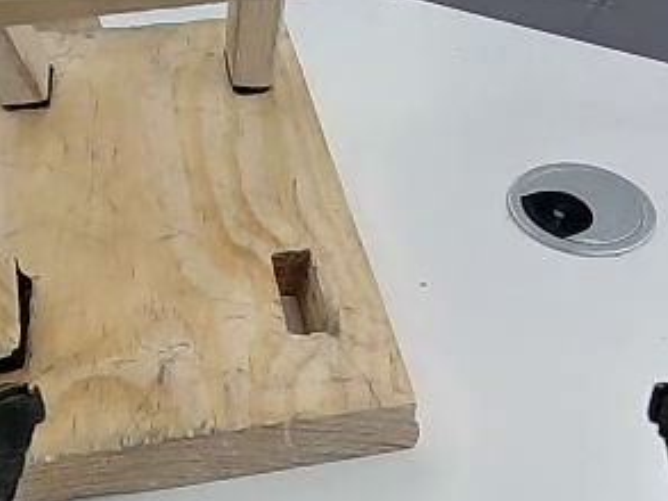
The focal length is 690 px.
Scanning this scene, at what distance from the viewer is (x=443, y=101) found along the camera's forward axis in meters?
0.334

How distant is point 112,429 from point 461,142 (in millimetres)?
200

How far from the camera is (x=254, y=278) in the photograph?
0.213 m

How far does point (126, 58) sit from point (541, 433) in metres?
0.227

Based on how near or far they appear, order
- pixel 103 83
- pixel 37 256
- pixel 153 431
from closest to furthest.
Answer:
pixel 153 431
pixel 37 256
pixel 103 83

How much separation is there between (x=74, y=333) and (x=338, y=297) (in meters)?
0.077

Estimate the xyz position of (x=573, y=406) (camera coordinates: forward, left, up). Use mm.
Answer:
(208, -74, -48)

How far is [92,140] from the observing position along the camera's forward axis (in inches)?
10.55

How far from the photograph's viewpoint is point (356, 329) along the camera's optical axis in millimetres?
198

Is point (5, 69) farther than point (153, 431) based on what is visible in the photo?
Yes

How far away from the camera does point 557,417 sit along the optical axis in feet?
0.671

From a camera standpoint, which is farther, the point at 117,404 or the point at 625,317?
the point at 625,317

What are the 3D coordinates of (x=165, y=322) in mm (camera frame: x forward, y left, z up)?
(200, 49, -21)

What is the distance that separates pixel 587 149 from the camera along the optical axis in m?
0.307

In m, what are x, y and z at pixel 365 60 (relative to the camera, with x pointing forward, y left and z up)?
(0.360, -0.016, 0.092)

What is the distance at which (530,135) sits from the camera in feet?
1.030

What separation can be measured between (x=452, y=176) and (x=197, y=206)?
0.364ft

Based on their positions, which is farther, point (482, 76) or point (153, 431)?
point (482, 76)

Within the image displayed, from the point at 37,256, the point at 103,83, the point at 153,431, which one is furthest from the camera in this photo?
the point at 103,83

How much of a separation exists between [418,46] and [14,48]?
0.192 metres

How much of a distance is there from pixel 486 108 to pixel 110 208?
0.178m

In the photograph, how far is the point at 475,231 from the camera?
26.9cm

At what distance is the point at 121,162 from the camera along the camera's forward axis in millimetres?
258
